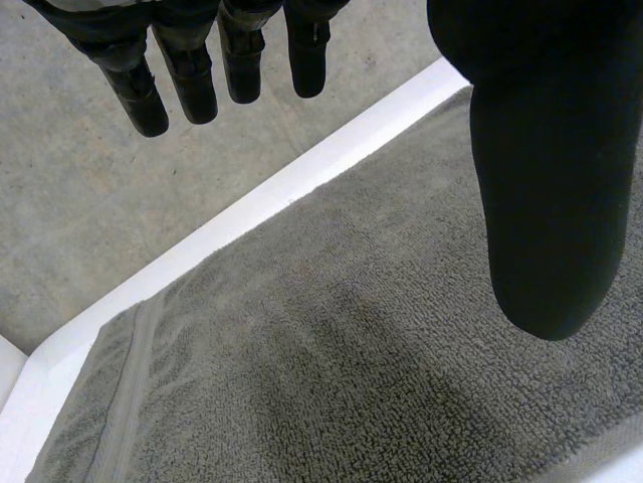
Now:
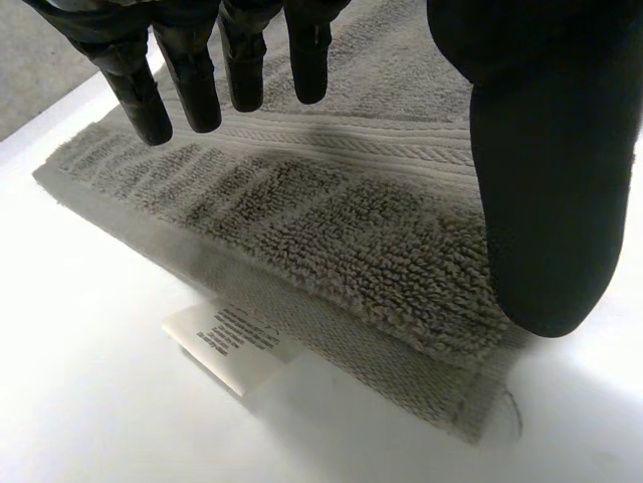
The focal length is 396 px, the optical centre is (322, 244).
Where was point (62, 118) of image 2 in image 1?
[220, 233]
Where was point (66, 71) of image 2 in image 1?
[225, 193]
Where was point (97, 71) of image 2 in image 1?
[248, 192]
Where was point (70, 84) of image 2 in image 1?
[226, 202]
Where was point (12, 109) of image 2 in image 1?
[181, 223]
